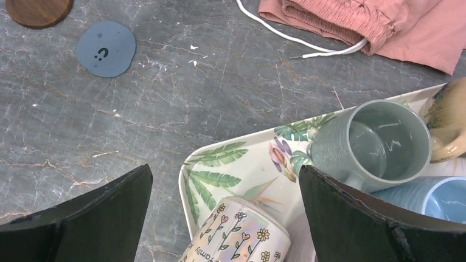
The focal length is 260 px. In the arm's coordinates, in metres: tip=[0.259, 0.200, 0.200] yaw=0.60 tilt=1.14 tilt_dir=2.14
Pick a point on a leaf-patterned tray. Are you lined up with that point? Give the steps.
Leaf-patterned tray: at (247, 166)
Where the gripper would land if lowered straight down: (217, 191)
Offset right in the image ~ 0.037 m
Offset up in the image ~ 0.031 m
Image right, in the arm's axes = (cos(yaw), sin(yaw)) = (cos(0.60), sin(0.60)) = (0.825, 0.565)
Image up, in the arm's axes = (-sin(yaw), cos(yaw)) = (-0.565, 0.825)
Move = offset right * image right + offset up * image up = 0.037 * (0.825, 0.565) + 0.031 * (-0.565, 0.825) = (0.013, 0.046) m
Goal = tip + move = (0.259, 0.200) + (0.013, 0.046) = (0.272, 0.246) m
Distance to move = sqrt(0.013**2 + 0.046**2) = 0.048 m
Lined up (within 0.02 m)? 0.048 >= 0.02, so no
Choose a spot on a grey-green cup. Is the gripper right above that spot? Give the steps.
Grey-green cup: at (373, 145)
Where the gripper would land if lowered straight down: (217, 191)
Offset right in the image ~ 0.200 m
Offset up in the image ~ 0.057 m
Image right, in the arm's axes = (cos(yaw), sin(yaw)) = (cos(0.60), sin(0.60)) = (0.825, 0.565)
Image up, in the arm's axes = (-sin(yaw), cos(yaw)) = (-0.565, 0.825)
Move = offset right * image right + offset up * image up = 0.200 * (0.825, 0.565) + 0.057 * (-0.565, 0.825) = (0.133, 0.160) m
Goal = tip + move = (0.259, 0.200) + (0.133, 0.160) = (0.392, 0.360) m
Distance to move = sqrt(0.133**2 + 0.160**2) = 0.208 m
Lined up (within 0.02 m)? 0.208 >= 0.02, so no
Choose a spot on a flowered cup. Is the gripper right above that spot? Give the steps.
Flowered cup: at (236, 250)
Where the gripper would land if lowered straight down: (217, 191)
Offset right in the image ~ 0.014 m
Offset up in the image ~ -0.057 m
Image right, in the arm's axes = (cos(yaw), sin(yaw)) = (cos(0.60), sin(0.60)) = (0.825, 0.565)
Image up, in the arm's axes = (-sin(yaw), cos(yaw)) = (-0.565, 0.825)
Move = offset right * image right + offset up * image up = 0.014 * (0.825, 0.565) + (-0.057) * (-0.565, 0.825) = (0.044, -0.039) m
Goal = tip + move = (0.259, 0.200) + (0.044, -0.039) = (0.303, 0.161) m
Distance to move = sqrt(0.044**2 + (-0.039)**2) = 0.059 m
Lined up (within 0.02 m)? 0.059 >= 0.02, so no
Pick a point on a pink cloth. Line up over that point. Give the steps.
Pink cloth: at (413, 25)
Where the gripper would land if lowered straight down: (217, 191)
Offset right in the image ~ 0.283 m
Offset up in the image ~ 0.234 m
Image right, in the arm's axes = (cos(yaw), sin(yaw)) = (cos(0.60), sin(0.60)) = (0.825, 0.565)
Image up, in the arm's axes = (-sin(yaw), cos(yaw)) = (-0.565, 0.825)
Move = offset right * image right + offset up * image up = 0.283 * (0.825, 0.565) + 0.234 * (-0.565, 0.825) = (0.101, 0.353) m
Goal = tip + move = (0.259, 0.200) + (0.101, 0.353) = (0.360, 0.553) m
Distance to move = sqrt(0.101**2 + 0.353**2) = 0.367 m
Already lined up (within 0.02 m)? 0.367 >= 0.02, so no
